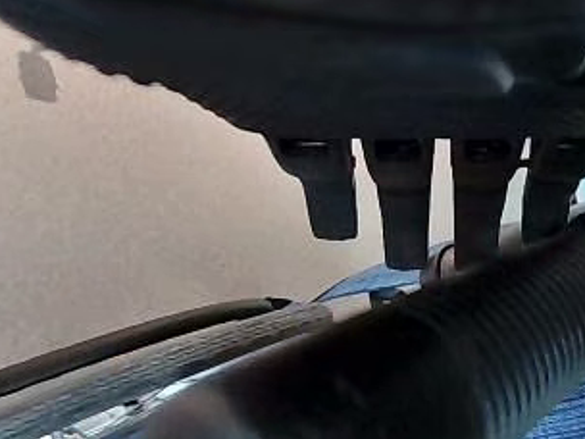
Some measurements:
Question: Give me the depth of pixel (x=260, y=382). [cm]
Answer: Approximately 5.3 centimeters.

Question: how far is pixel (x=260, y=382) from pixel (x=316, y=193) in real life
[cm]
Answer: Approximately 8.4 centimeters.

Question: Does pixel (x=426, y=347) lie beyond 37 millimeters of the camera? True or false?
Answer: True.

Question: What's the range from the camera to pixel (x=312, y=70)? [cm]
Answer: Approximately 6.4 centimeters.

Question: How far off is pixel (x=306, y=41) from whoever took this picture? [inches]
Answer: Approximately 2.3 inches.

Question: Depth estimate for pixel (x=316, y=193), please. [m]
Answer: Approximately 0.134 meters.

